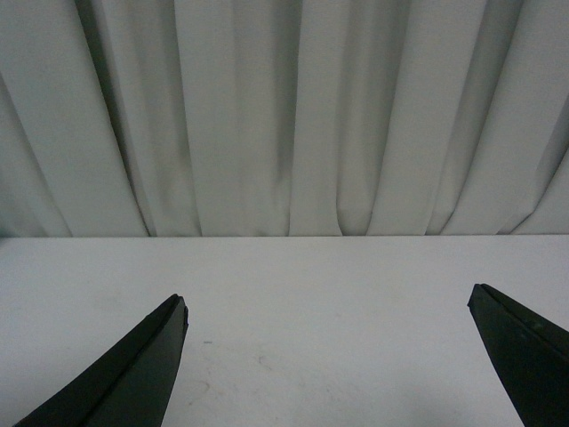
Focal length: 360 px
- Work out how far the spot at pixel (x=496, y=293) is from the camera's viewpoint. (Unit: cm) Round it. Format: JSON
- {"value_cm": 9}
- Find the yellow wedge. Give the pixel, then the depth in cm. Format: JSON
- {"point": null, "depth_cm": null}
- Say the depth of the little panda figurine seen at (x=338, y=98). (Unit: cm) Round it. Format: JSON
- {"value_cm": null}
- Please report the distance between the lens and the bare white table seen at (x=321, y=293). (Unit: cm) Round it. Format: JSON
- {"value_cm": 48}
